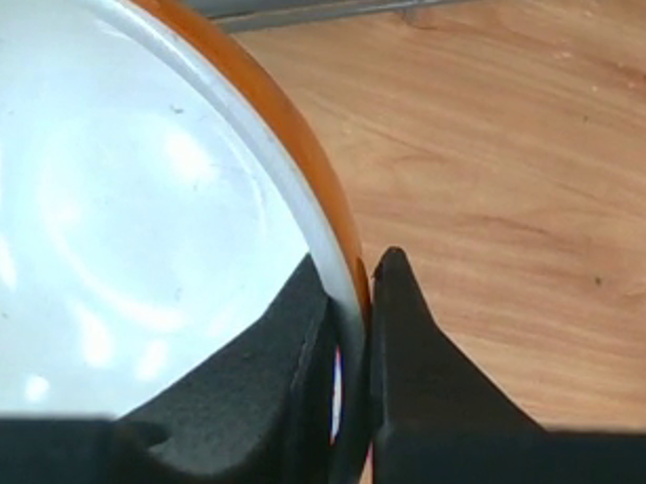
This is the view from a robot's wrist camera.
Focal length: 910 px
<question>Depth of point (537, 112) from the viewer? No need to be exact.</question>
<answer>Approximately 18 inches</answer>
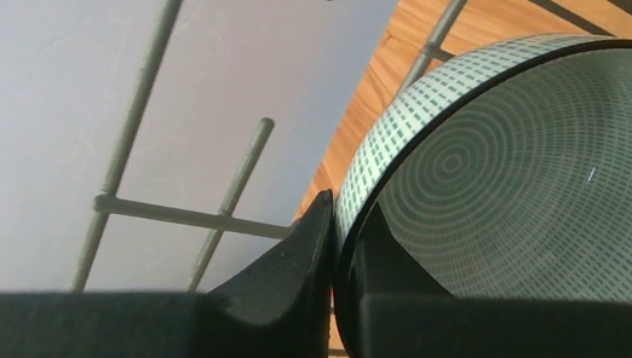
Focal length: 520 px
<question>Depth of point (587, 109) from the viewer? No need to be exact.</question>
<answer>Approximately 6 inches</answer>
